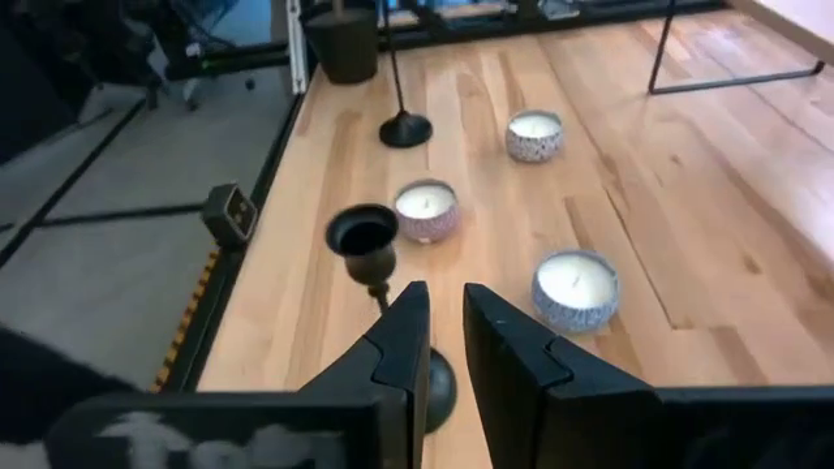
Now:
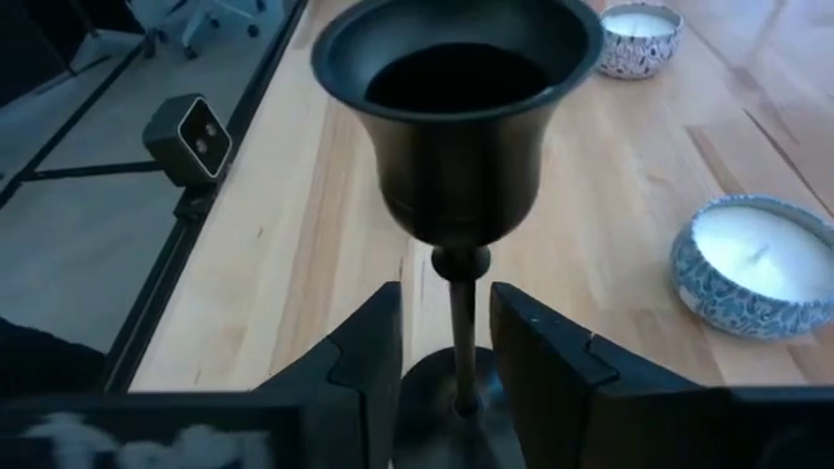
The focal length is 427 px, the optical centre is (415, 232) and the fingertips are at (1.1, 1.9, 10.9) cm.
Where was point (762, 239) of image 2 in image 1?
[578, 273]
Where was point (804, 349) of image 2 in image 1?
[603, 337]
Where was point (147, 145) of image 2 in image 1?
[204, 219]
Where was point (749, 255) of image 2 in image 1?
[569, 283]
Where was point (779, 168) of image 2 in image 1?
[615, 226]
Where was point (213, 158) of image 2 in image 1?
[245, 225]
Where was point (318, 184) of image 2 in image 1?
[317, 241]
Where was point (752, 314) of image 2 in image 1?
[564, 317]
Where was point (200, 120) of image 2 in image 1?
[236, 201]
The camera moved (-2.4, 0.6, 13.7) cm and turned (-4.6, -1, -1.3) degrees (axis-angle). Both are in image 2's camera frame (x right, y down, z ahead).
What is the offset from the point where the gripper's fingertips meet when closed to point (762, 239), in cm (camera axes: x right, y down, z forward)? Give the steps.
Same point in image 1: (578, 273)
Lens distortion: small
Corrected for the turn = (578, 273) rotated by (4.6, 1, 1.3) degrees = (585, 243)
Disparity in x = 585 - 762 = -177 px
Pixels from centre = 585 - 415 = 170 px
Depth = (focal length * move right - pixels from centre * move ahead) / disparity = (427 * (-2.4) - 170 * 13.7) / (-177) = (-1024.8 - 2329) / (-177) = -3353.8 / (-177) = 18.9 cm
Right of the camera ~ 15.7 cm
Down from the camera ~ 0.3 cm
Offset = (right, down, depth) - fingertips = (15.7, 0.3, 18.9) - (1.1, 1.9, 10.9) = (14.6, -1.6, 8.0) cm
Between the fingers? no
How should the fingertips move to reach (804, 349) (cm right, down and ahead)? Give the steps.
Same point in image 1: (603, 337)
Lens distortion: small
Corrected for the turn = (603, 337) rotated by (4.6, 1, 1.3) degrees = (607, 306)
Disparity in x = 607 - 804 = -197 px
Pixels from centre = 607 - 415 = 192 px
Depth = (focal length * move right - pixels from centre * move ahead) / disparity = (427 * (-2.4) - 192 * 13.7) / (-197) = (-1024.8 - 2630.4) / (-197) = -3655.2 / (-197) = 18.6 cm
Right of the camera ~ 17.2 cm
Down from the camera ~ 5.2 cm
Offset = (right, down, depth) - fingertips = (17.2, 5.2, 18.6) - (1.1, 1.9, 10.9) = (16.1, 3.3, 7.7) cm
Between the fingers? no
